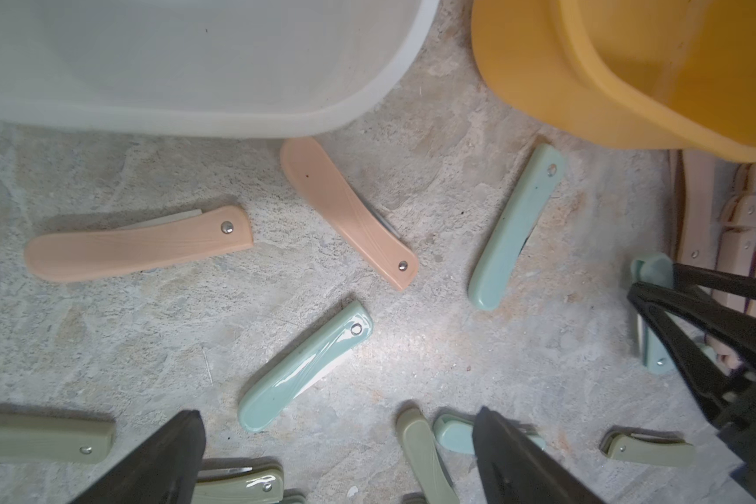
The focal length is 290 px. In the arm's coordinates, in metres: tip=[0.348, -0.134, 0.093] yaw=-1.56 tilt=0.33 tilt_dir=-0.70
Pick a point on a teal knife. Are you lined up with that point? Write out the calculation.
Teal knife: pixel (347, 330)
Going straight down, the gripper lands at: (310, 313)
Offset right in the image ~ 0.020 m
Offset up in the image ~ -0.008 m
Image right, in the arm's axes = (cos(yaw), sin(yaw)) = (cos(-1.56), sin(-1.56)) = (0.011, -1.000)
Image up, in the arm's axes = (-sin(yaw), cos(yaw)) = (1.000, 0.011)
Move = offset right * image right + offset up * image up = 0.020 * (0.011, -1.000) + (-0.008) * (1.000, 0.011) = (-0.008, -0.020) m
Goal = tip + move = (0.348, -0.134) + (-0.008, -0.020) = (0.340, -0.154) m
Distance to move = sqrt((-0.008)**2 + (-0.020)**2) = 0.022 m
Lined up (within 0.02 m)? 0.022 >= 0.02, so no
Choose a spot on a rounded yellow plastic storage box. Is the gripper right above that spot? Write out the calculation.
Rounded yellow plastic storage box: pixel (637, 63)
Going straight down, the gripper lands at: (310, 313)
Offset right in the image ~ 0.191 m
Offset up in the image ~ 0.133 m
Image right, in the arm's axes = (cos(yaw), sin(yaw)) = (cos(-1.56), sin(-1.56)) = (0.011, -1.000)
Image up, in the arm's axes = (-sin(yaw), cos(yaw)) = (1.000, 0.011)
Move = offset right * image right + offset up * image up = 0.191 * (0.011, -1.000) + 0.133 * (1.000, 0.011) = (0.135, -0.190) m
Goal = tip + move = (0.348, -0.134) + (0.135, -0.190) = (0.483, -0.324) m
Distance to move = sqrt(0.135**2 + (-0.190)**2) = 0.233 m
Lined up (within 0.02 m)? 0.233 >= 0.02, so no
